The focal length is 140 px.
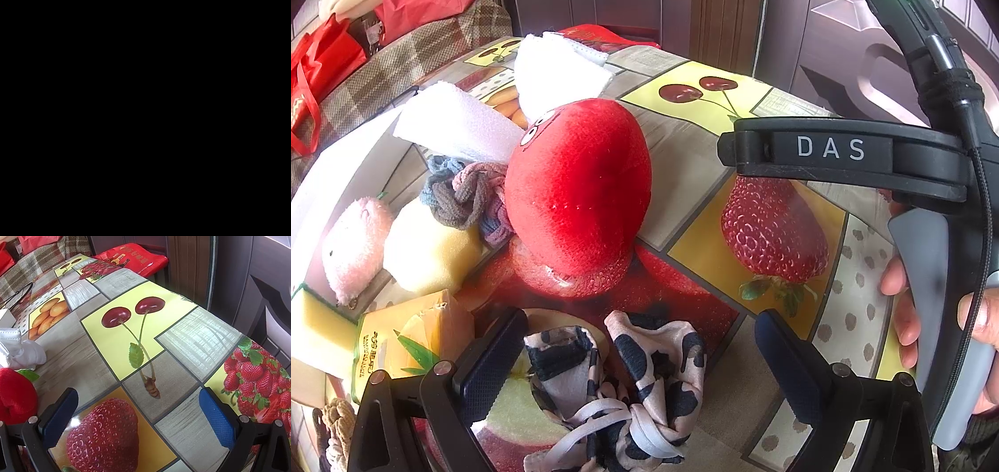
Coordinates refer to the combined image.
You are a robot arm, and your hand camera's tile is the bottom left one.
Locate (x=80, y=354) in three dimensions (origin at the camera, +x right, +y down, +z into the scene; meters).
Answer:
(-0.075, 0.000, 0.155)

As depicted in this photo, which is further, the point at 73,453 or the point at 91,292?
the point at 91,292

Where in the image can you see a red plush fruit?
(9, 396)

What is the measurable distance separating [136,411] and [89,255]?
2.455 ft

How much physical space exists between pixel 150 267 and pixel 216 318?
16.74 inches

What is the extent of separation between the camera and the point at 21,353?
0.106m

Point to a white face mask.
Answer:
[11,347]

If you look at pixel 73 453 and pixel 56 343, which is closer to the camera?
pixel 73 453

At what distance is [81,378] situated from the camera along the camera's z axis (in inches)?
5.39

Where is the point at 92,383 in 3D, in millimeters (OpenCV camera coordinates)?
(-52, 29, 132)

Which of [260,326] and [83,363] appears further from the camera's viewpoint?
[260,326]

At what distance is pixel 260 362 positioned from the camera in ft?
0.354

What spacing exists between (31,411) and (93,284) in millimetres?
238

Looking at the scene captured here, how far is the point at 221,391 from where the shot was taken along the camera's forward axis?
0.107m

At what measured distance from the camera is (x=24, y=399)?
3.73 inches

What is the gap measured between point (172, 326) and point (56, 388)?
0.146 meters

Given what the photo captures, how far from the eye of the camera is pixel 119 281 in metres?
0.226

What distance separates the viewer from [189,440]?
94 millimetres

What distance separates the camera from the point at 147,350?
0.469 ft
